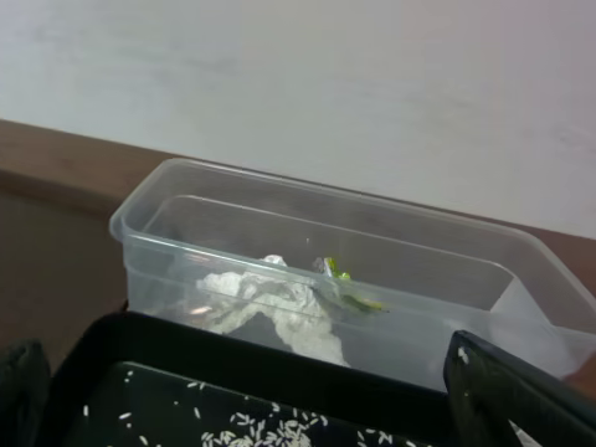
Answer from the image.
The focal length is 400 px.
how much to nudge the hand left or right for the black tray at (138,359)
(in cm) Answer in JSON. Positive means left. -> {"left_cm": 7.1}
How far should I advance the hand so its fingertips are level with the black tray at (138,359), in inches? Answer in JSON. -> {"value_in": 5.7}
